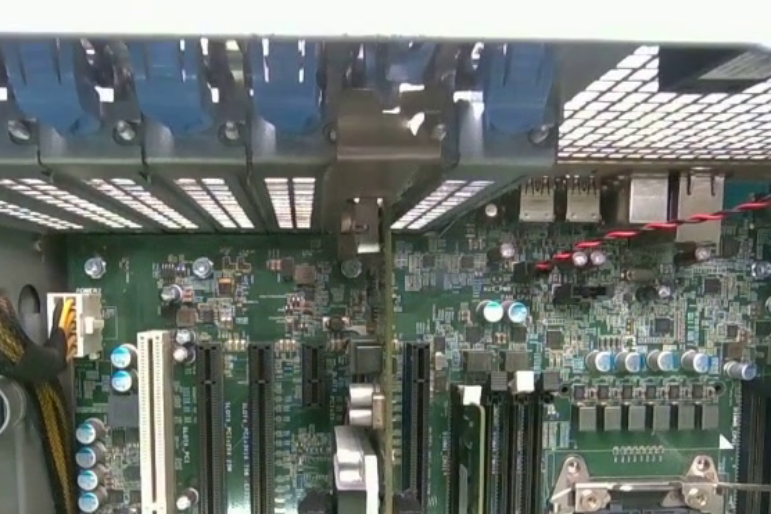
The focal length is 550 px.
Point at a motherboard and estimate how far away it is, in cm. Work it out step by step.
Location: (549, 403)
Edges: (75, 374), (739, 417)
Size in the image = √((739 - 75)² + (417 - 374)²) = 665 px
True size ≈ 27.5 cm
Depth = focal length × true size / size in the image = 550 × 27.5 / 665 = 22.7 cm
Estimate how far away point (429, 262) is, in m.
0.22
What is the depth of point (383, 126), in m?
0.11
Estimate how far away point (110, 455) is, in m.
0.22
